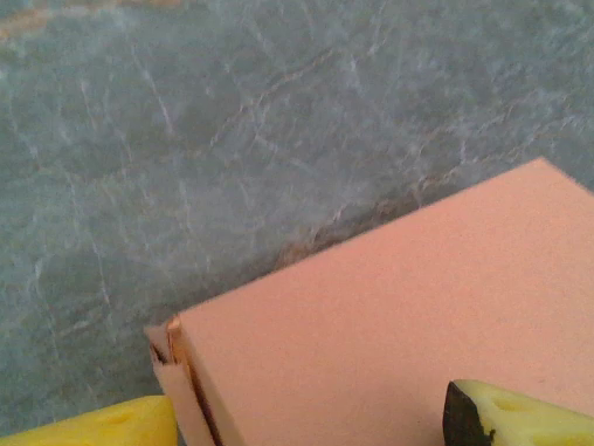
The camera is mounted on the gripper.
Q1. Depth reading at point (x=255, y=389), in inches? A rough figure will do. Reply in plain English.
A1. Point (x=255, y=389) sits about 4 in away.

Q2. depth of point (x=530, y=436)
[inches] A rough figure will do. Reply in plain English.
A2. About 3 in from the camera.

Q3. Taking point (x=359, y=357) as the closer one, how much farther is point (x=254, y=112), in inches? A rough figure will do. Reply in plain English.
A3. About 2 in further away.

